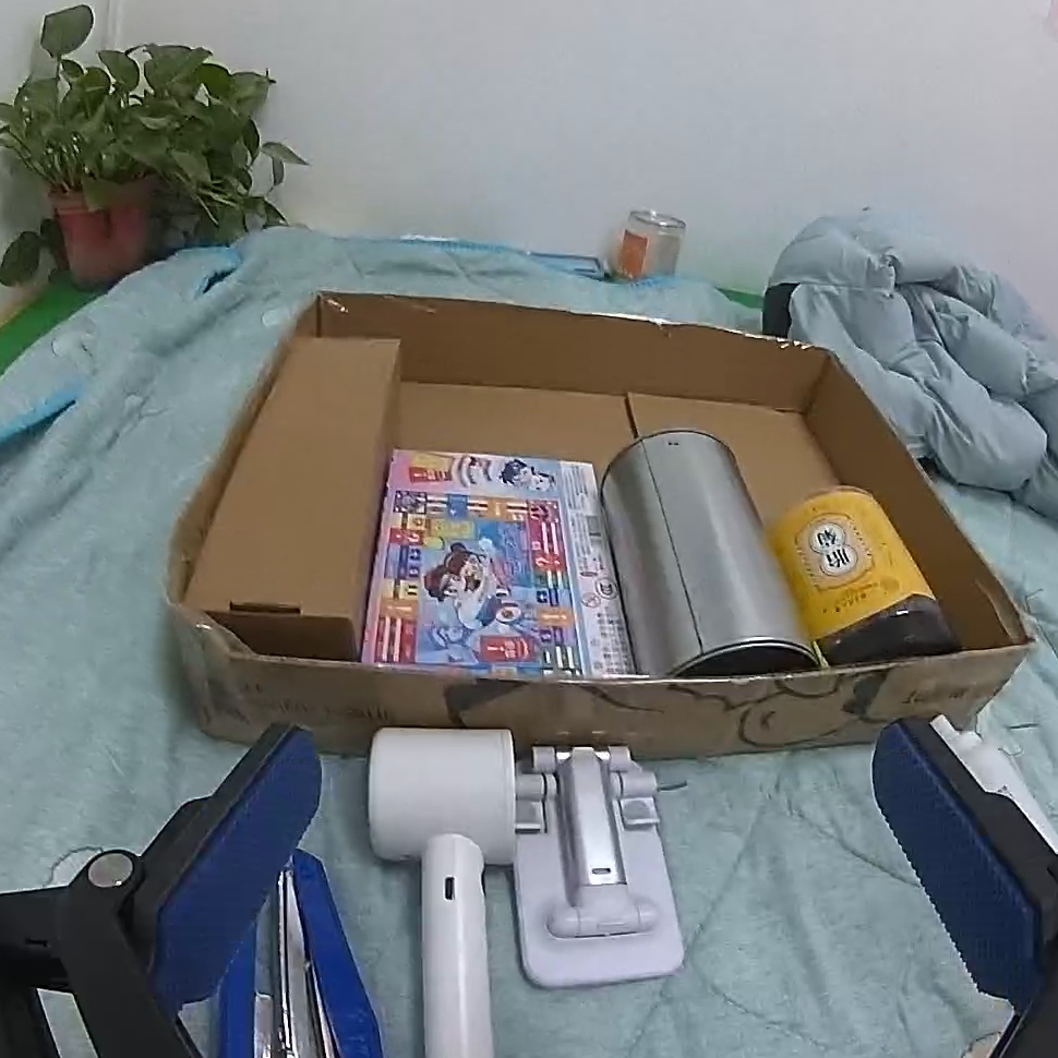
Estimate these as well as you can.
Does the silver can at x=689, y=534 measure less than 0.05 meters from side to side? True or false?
False.
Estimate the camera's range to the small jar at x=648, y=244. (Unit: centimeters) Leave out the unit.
88.7
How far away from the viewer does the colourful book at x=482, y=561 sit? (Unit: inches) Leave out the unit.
14.1
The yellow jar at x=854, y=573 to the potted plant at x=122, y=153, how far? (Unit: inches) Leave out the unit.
32.6
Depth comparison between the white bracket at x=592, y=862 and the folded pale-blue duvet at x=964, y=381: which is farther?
folded pale-blue duvet
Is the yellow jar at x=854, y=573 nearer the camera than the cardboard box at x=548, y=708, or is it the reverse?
cardboard box
